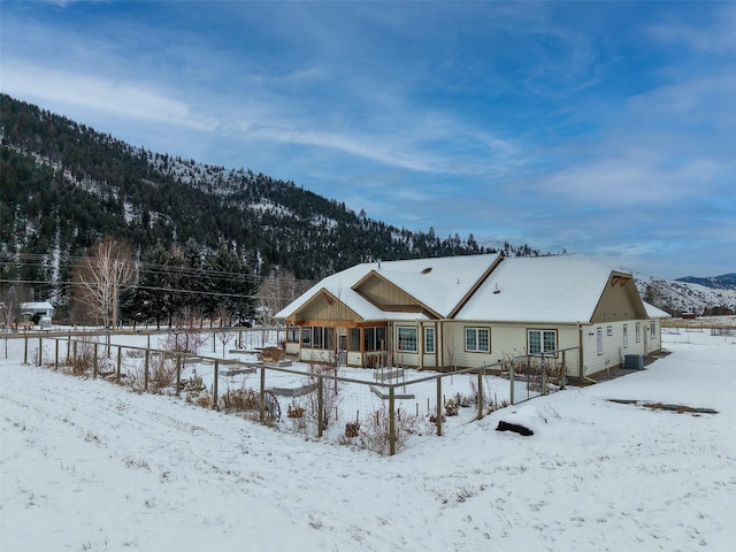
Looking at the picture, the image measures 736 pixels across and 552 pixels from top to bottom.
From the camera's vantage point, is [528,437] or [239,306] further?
[239,306]

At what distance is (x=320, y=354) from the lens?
23.8m

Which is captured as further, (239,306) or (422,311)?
(239,306)

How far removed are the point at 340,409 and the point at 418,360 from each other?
1075 cm

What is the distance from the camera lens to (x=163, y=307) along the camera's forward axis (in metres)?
51.6

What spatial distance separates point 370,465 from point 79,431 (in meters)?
5.90

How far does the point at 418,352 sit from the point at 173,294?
3827 cm

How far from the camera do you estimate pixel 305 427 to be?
10.1 meters

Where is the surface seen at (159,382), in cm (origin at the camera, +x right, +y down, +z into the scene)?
(-644, 328, 1459)

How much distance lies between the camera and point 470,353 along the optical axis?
829 inches

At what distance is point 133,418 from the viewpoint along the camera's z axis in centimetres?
1077

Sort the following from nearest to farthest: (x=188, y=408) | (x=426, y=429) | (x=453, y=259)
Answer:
(x=426, y=429) < (x=188, y=408) < (x=453, y=259)

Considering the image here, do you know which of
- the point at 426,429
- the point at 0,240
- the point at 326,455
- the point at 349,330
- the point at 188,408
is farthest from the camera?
the point at 0,240

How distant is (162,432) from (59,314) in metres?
63.3

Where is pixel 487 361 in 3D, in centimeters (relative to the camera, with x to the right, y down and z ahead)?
(517, 372, 2052)

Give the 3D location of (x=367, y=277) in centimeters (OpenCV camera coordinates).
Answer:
(-3, 9, 2442)

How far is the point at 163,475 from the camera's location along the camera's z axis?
6992 mm

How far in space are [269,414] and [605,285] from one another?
50.5 feet

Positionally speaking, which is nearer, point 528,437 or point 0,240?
point 528,437

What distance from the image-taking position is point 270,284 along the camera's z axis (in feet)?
212

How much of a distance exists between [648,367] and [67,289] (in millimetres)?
66021

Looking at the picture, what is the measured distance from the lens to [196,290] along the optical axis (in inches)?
2141

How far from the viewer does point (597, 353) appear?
1969 centimetres
